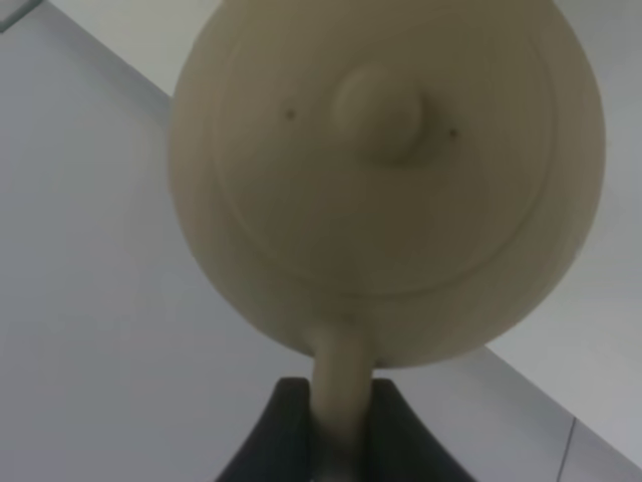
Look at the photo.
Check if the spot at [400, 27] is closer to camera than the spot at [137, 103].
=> Yes
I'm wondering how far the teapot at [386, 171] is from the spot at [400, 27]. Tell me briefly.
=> They're about 25 mm apart.
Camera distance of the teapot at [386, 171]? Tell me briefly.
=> Maybe 106 mm.
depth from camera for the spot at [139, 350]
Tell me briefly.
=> It's roughly 295 mm from the lens.
